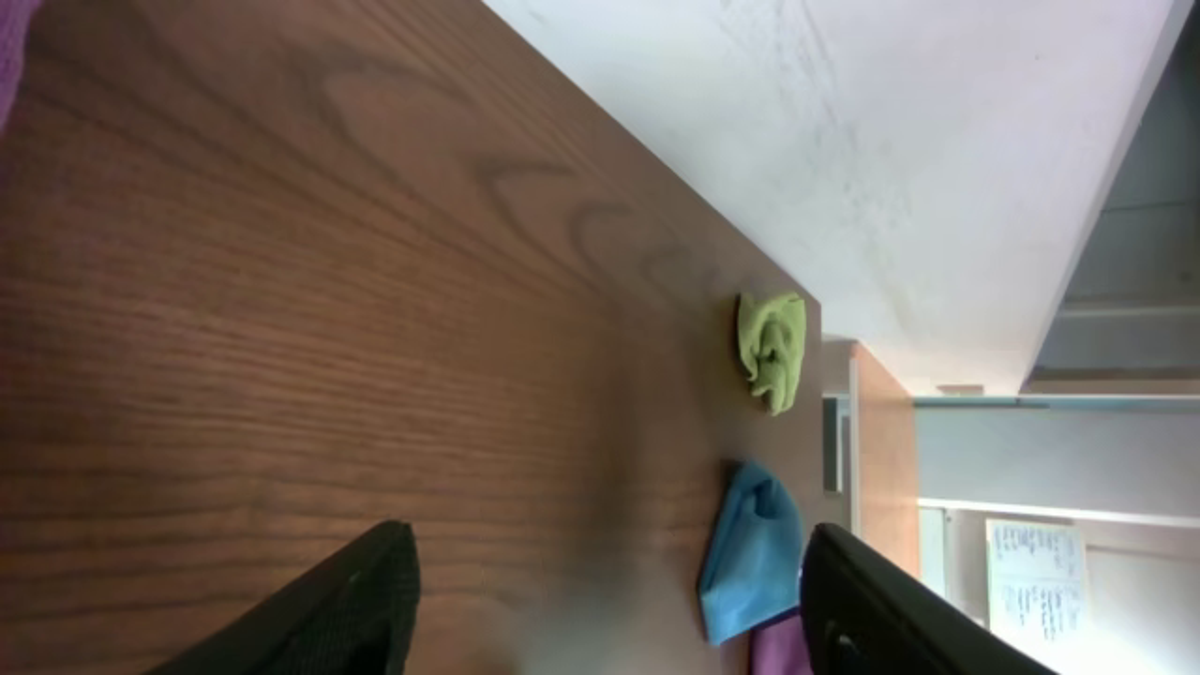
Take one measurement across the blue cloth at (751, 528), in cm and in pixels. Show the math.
Actual span ~ 16.5 cm
Edge pixels: (745, 631), (756, 464)
Span in pixels = sqrt((756 - 745)**2 + (631 - 464)**2) = 167 px
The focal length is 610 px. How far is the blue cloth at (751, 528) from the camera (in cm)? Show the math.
Distance = focal length * actual span / span in pixels = 610 * 16.5 / 167 = 60.3 cm
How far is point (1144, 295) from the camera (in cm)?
107.9
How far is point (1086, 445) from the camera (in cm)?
275.4
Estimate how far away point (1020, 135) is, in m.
0.526
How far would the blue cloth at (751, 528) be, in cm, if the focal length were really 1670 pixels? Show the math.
Distance = focal length * actual span / span in pixels = 1670 * 16.5 / 167 = 165.0 cm
